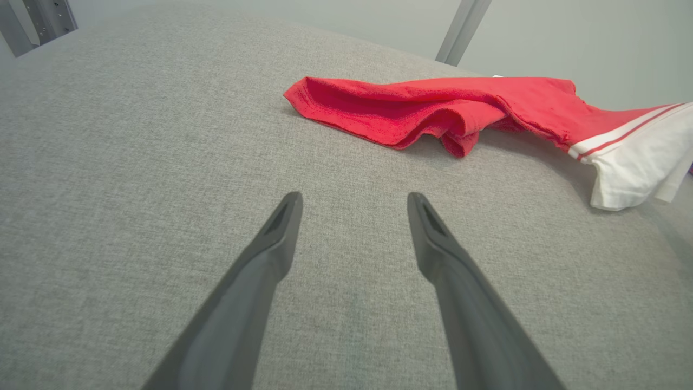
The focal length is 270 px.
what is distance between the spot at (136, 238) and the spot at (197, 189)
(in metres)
0.040 metres

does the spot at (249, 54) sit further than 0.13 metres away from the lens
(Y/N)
Y

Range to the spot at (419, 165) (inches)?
Around 8.5 inches.

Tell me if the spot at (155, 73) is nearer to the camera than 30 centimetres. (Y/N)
Y

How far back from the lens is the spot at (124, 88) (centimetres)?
I'd estimate 20.1 centimetres.

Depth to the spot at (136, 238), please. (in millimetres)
135 millimetres, roughly.

